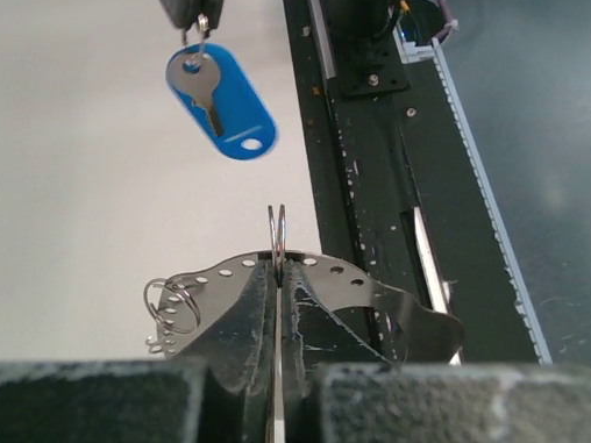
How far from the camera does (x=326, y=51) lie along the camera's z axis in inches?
21.79

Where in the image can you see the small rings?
(171,306)

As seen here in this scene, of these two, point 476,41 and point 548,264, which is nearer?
point 548,264

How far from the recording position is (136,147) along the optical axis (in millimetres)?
512

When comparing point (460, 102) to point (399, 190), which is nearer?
point (399, 190)

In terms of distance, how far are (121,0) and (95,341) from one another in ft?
1.408

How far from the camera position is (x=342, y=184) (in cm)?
48.4

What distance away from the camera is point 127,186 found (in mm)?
490

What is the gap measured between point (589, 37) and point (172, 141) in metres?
0.461

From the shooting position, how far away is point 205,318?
0.155m

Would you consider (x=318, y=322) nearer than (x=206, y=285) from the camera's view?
Yes

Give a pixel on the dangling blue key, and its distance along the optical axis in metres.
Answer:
(222, 106), 0.150 metres

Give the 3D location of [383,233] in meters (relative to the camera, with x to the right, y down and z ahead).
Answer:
(0.078, 0.010, 0.448)

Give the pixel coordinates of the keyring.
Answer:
(356, 283)

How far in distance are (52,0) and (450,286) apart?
0.590 meters

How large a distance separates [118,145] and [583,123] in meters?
0.467

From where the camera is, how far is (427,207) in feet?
1.492

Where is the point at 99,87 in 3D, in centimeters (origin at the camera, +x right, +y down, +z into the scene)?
(-22.0, -15.0, 55.2)

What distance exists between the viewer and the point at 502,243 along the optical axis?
17.20 inches

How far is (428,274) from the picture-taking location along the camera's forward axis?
0.427 m
